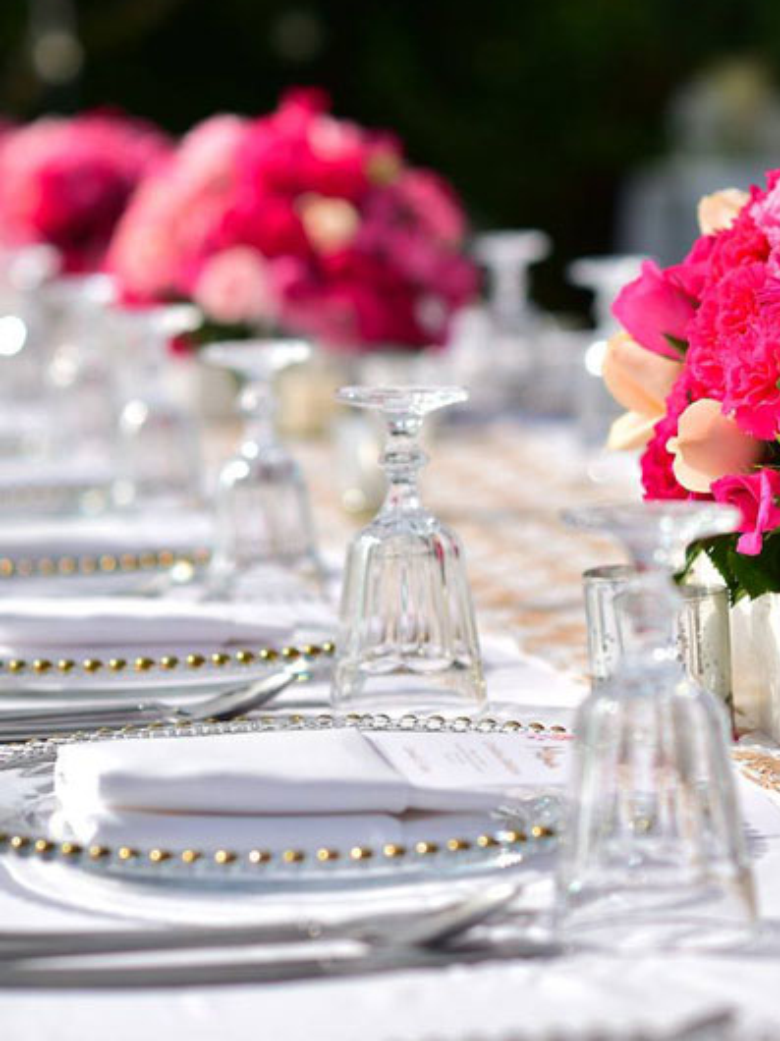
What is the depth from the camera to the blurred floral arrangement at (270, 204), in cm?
396.6
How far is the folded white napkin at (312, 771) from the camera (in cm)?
186.6
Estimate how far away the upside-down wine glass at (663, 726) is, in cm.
178.5
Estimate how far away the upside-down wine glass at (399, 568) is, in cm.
214.0
